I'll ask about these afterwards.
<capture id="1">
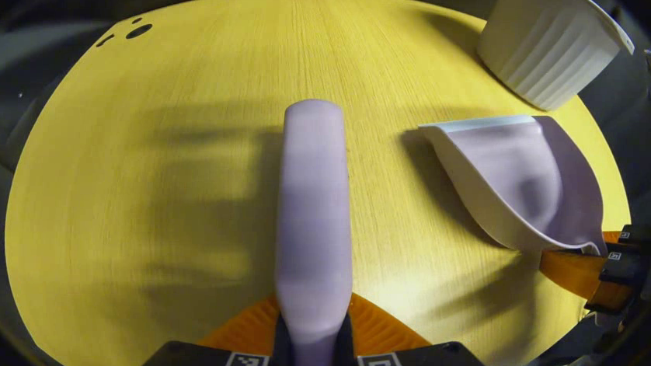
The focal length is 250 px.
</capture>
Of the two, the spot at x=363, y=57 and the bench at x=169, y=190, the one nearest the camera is the bench at x=169, y=190.
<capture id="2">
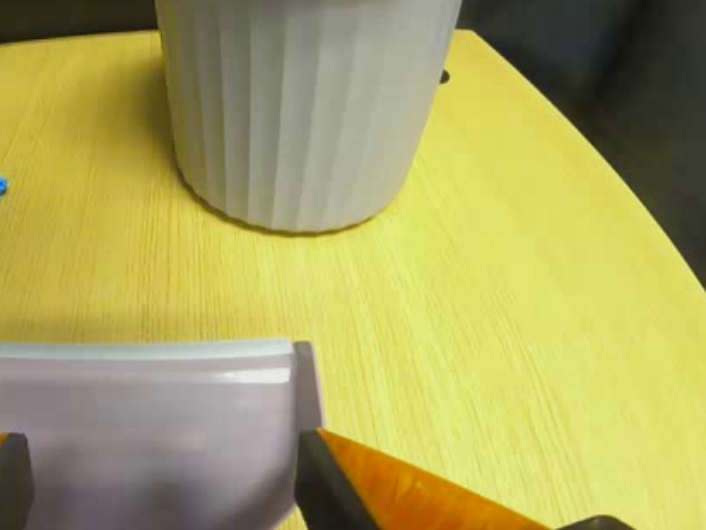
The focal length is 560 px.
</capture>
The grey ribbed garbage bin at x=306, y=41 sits 24.5 cm from the camera.
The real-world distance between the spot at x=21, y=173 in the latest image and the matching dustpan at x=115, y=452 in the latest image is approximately 26.6 cm.
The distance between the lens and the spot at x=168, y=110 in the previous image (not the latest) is 20.0 cm.
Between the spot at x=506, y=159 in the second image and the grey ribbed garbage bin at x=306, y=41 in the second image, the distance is 26.1 cm.
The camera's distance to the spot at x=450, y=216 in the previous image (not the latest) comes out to 18.4 cm.
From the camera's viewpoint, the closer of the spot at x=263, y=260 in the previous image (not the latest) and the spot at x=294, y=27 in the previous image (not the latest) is the spot at x=263, y=260 in the previous image (not the latest).
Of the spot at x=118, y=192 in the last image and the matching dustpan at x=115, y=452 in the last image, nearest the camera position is the matching dustpan at x=115, y=452 in the last image.
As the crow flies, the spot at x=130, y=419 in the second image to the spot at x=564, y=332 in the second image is 26.2 cm.
